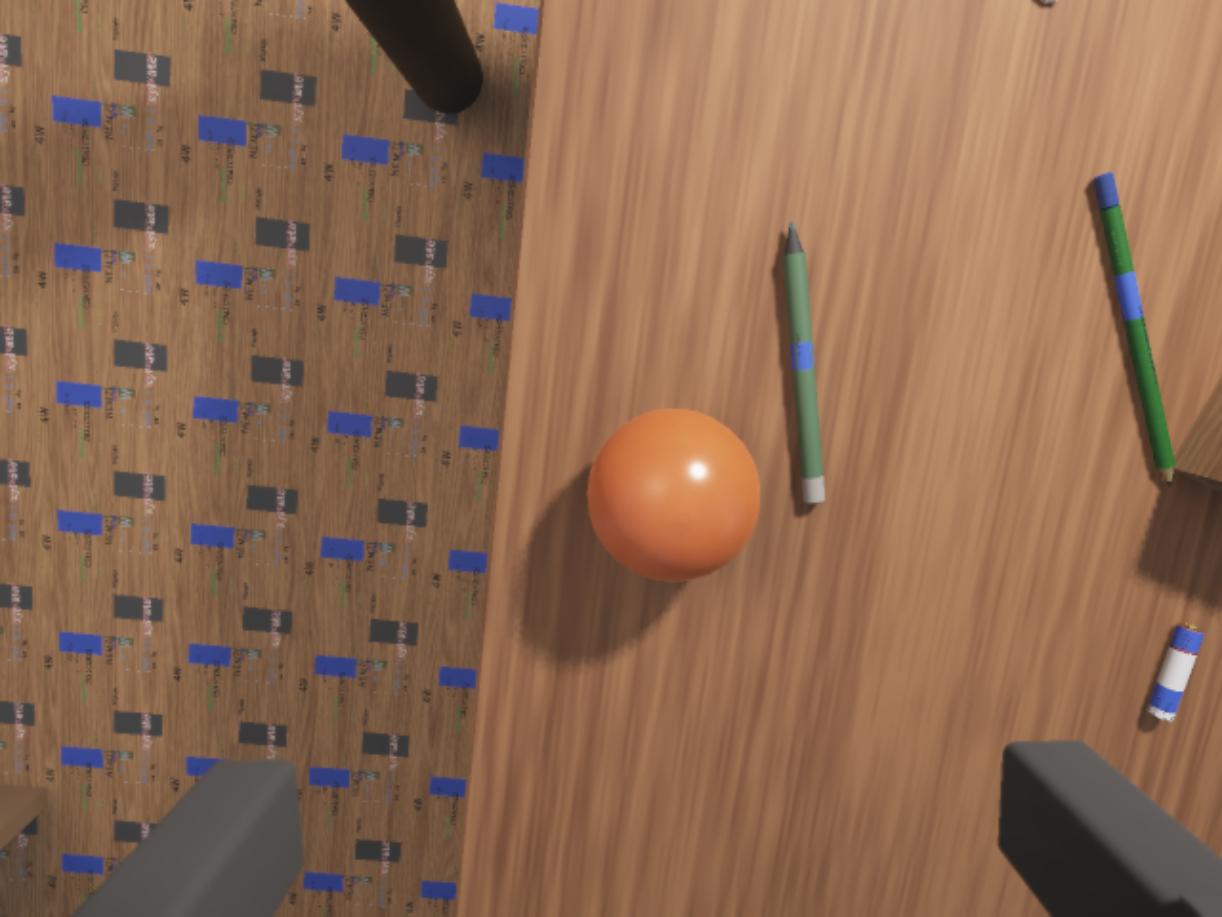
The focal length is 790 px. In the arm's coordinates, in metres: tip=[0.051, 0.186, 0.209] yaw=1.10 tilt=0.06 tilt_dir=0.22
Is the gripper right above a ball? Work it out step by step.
Ball: at (673, 495)
Spot straight below the gripper: (605, 497)
Gap right in the image ≈ 0.023 m
Gap up in the image ≈ 0.003 m
Image right, in the arm's axes = (cos(yaw), sin(yaw)) = (cos(1.10), sin(1.10)) = (0.454, 0.891)
Image up, in the arm's axes = (-sin(yaw), cos(yaw)) = (-0.891, 0.454)
Move = gap right * image right + gap up * image up = 0.023 * (0.454, 0.891) + 0.003 * (-0.891, 0.454) = (0.008, 0.022) m
New position = tip + move = (0.051, 0.186) + (0.008, 0.022) = (0.059, 0.208) m
Distance to move = sqrt(0.008^2 + 0.022^2) = 0.023 m
Lined up (within 0.02 m)? 0.023 >= 0.02, so no
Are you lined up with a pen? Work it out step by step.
Pen: at (802, 369)
Spot straight below the gripper: (605, 497)
Gap right in the image ≈ 0.084 m
Gap up in the image ≈ 0.040 m
Image right, in the arm's axes = (cos(yaw), sin(yaw)) = (cos(1.10), sin(1.10)) = (0.454, 0.891)
Image up, in the arm's axes = (-sin(yaw), cos(yaw)) = (-0.891, 0.454)
Move = gap right * image right + gap up * image up = 0.084 * (0.454, 0.891) + 0.040 * (-0.891, 0.454) = (0.002, 0.093) m
New position = tip + move = (0.051, 0.186) + (0.002, 0.093) = (0.053, 0.279) m
Distance to move = sqrt(0.002^2 + 0.093^2) = 0.093 m
Lined up (within 0.02 m)? 0.093 >= 0.02, so no
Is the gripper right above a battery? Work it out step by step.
Battery: at (1175, 671)
Spot straight below the gripper: (605, 497)
Gap right in the image ≈ 0.257 m
Gap up in the image ≈ -0.101 m
Image right, in the arm's axes = (cos(yaw), sin(yaw)) = (cos(1.10), sin(1.10)) = (0.454, 0.891)
Image up, in the arm's axes = (-sin(yaw), cos(yaw)) = (-0.891, 0.454)
Move = gap right * image right + gap up * image up = 0.257 * (0.454, 0.891) + (-0.101) * (-0.891, 0.454) = (0.207, 0.183) m
New position = tip + move = (0.051, 0.186) + (0.207, 0.183) = (0.258, 0.369) m
Distance to move = sqrt(0.207^2 + 0.183^2) = 0.276 m
Lined up (within 0.02 m)? 0.276 >= 0.02, so no
